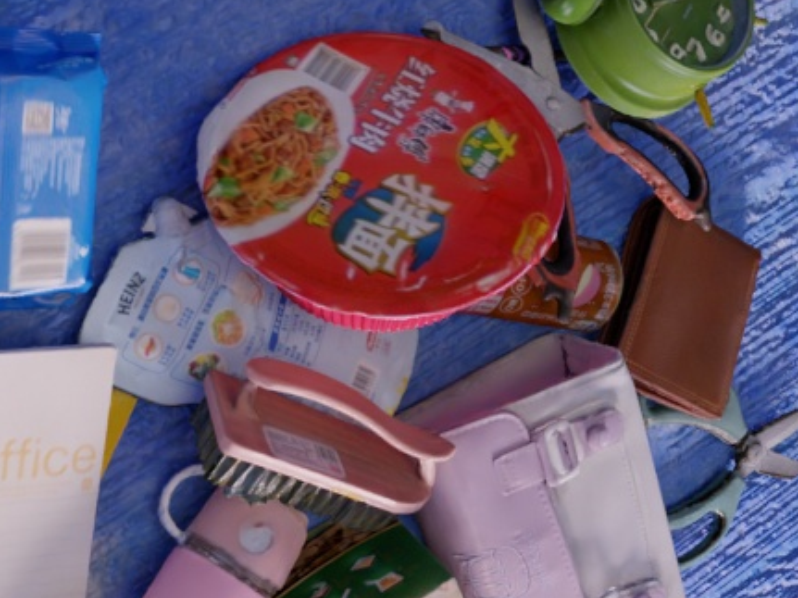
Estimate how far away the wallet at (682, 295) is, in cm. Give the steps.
Edges: (699, 220), (659, 402)
True span across the view ~ 11.8 cm
Apparent span = sqrt((699 - 659)**2 + (402 - 220)**2) = 186 px
Focal length ~ 1700 px
Depth = focal length * true span / apparent span = 1700 * 11.8 / 186 = 107.8 cm
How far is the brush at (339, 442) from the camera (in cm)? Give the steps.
Edges: (203, 386), (453, 454)
True span across the view ~ 14.1 cm
Apparent span = sqrt((453 - 203)**2 + (454 - 386)**2) = 259 px
Depth = focal length * true span / apparent span = 1700 * 14.1 / 259 = 92.5 cm
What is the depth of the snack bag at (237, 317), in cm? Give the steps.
Edges: (118, 250), (398, 405)
True span across the view ~ 17.9 cm
Apparent span = sqrt((398 - 118)**2 + (405 - 250)**2) = 320 px
Depth = focal length * true span / apparent span = 1700 * 17.9 / 320 = 95.1 cm
